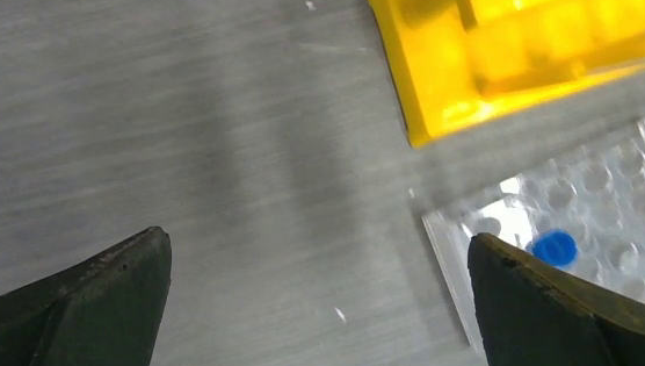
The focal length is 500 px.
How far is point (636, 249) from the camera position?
251 millimetres

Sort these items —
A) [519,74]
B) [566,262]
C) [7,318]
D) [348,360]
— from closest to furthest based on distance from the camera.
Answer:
1. [7,318]
2. [566,262]
3. [519,74]
4. [348,360]

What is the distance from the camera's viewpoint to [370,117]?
24.2cm

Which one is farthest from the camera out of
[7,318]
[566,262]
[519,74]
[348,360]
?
[348,360]

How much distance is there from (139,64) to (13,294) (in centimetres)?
15.2

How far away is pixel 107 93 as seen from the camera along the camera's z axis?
8.91 inches

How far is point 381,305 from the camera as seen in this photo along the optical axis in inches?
9.82

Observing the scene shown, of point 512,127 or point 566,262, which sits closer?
point 566,262

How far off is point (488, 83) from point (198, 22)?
0.14 m

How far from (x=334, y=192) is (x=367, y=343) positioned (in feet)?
0.25

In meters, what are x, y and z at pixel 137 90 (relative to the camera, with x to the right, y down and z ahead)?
(-0.084, -0.042, 0.228)

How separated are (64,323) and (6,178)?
0.17 metres

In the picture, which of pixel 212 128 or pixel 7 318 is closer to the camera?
pixel 7 318

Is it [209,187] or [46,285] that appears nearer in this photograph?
[46,285]

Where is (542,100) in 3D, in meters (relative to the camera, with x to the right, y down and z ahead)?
(0.107, -0.040, 0.242)

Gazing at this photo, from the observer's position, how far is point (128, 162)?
230 millimetres

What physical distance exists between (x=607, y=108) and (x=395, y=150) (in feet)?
0.38

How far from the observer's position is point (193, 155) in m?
0.23

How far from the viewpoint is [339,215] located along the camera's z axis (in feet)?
0.80

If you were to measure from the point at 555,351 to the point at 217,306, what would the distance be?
0.577ft

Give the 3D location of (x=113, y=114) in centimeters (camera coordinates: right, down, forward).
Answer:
(-9.5, -3.1, 22.7)

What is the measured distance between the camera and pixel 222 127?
234 millimetres

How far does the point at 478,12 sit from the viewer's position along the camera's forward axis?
0.503 ft
